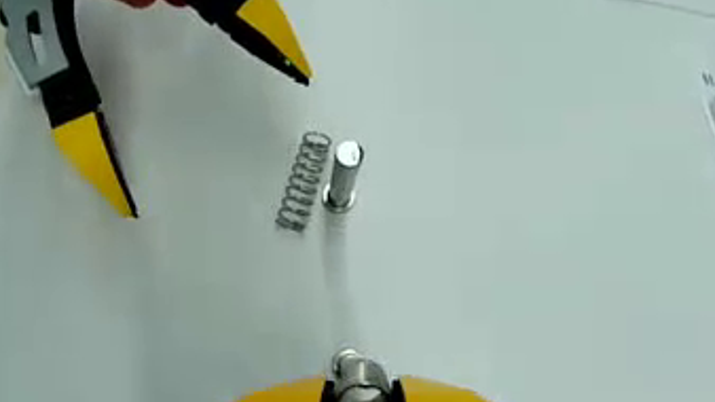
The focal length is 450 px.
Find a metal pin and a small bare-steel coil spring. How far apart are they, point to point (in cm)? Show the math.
Metal pin: pixel (339, 195), depth ≈ 21.3 cm
Small bare-steel coil spring: pixel (309, 163), depth ≈ 23.4 cm
Gap in the image plane ≈ 2.3 cm
Depth gap = 23.4 − 21.3 = 2.1 cm
Distance = √(gap in the image plane² + depth gap²) = √(2.3² + 2.1²) = 3.1 cm
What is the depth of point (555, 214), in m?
0.25
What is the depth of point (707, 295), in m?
0.24
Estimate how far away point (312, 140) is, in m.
0.24
